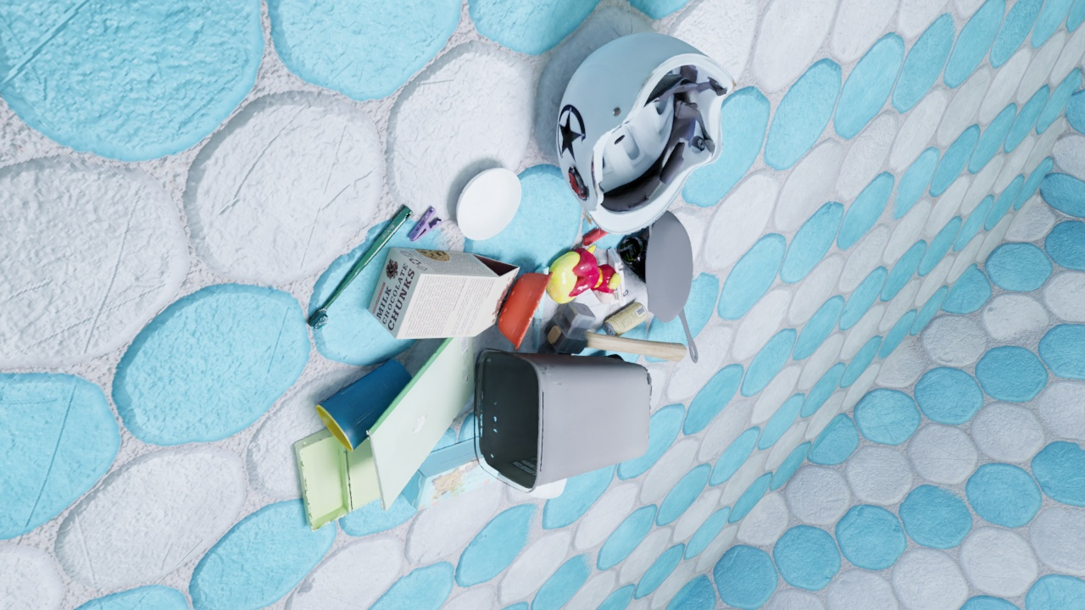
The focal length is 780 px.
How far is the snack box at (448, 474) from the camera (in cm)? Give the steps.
Edges: (402, 494), (479, 463)
Real size ≈ 14.0 cm
Size in pixels = √((479 - 402)² + (494 - 463)²) = 83 px
Depth = focal length · real size / size in pixels = 780 · 14.0 / 83 = 131.6 cm
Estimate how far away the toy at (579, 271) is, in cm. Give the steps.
Edges: (549, 275), (621, 275)
Real size ≈ 11.6 cm
Size in pixels = 621 - 549 = 72 px
Depth = focal length · real size / size in pixels = 780 · 11.6 / 72 = 125.7 cm
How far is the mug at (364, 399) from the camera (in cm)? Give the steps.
Edges: (329, 430), (408, 371)
Real size ≈ 13.4 cm
Size in pixels = √((408 - 329)² + (430 - 371)²) = 99 px
Depth = focal length · real size / size in pixels = 780 · 13.4 / 99 = 105.6 cm
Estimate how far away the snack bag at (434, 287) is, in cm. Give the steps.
Edges: (374, 290), (503, 301)
Real size ≈ 17.5 cm
Size in pixels = √((503 - 374)² + (301 - 290)²) = 129 px
Depth = focal length · real size / size in pixels = 780 · 17.5 / 129 = 105.8 cm
